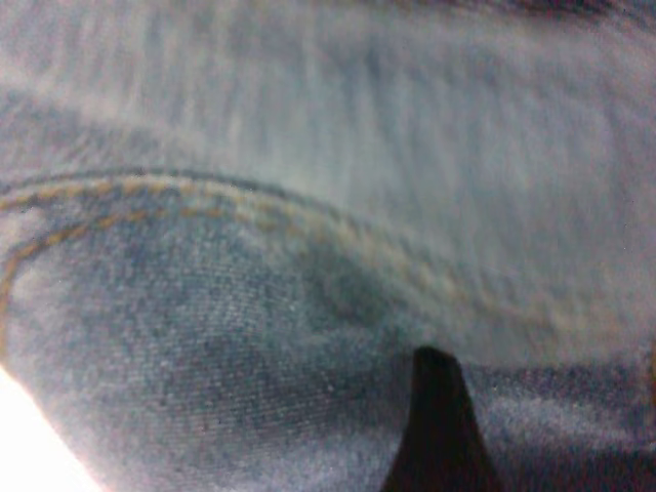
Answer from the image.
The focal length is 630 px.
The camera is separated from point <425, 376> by 11.2 cm.
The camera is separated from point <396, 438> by 13.1 cm.
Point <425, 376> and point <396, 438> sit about 2.6 cm from each other.
